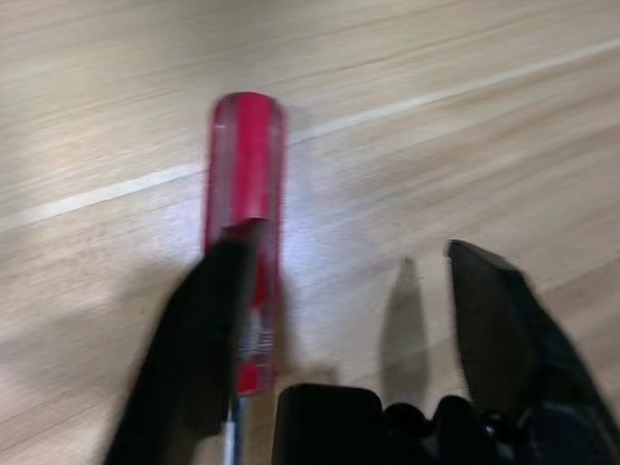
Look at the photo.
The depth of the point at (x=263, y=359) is 0.127 m.
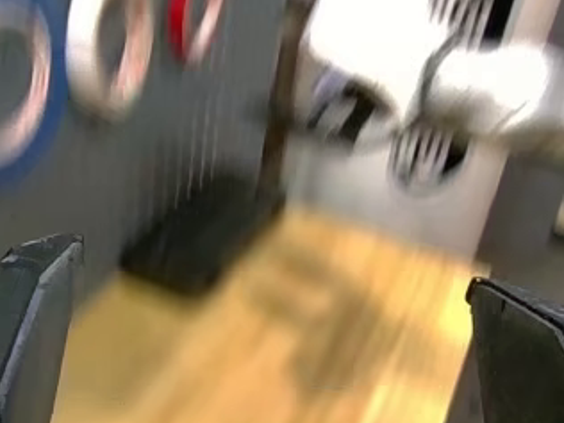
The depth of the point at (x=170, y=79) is 0.537 m.
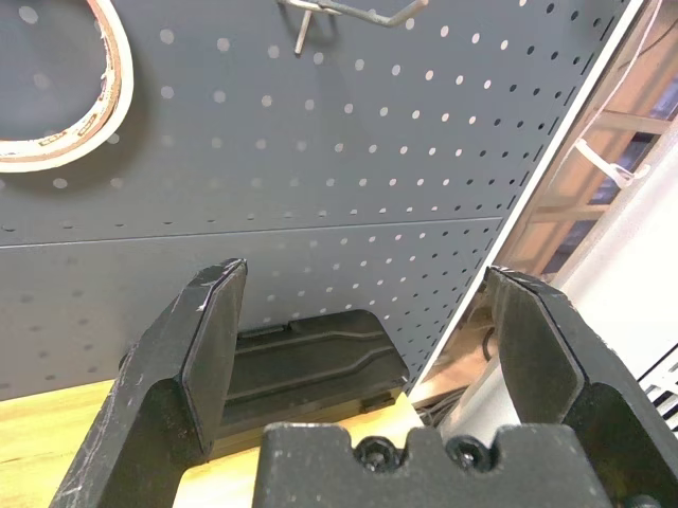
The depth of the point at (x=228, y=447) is 0.249 m.
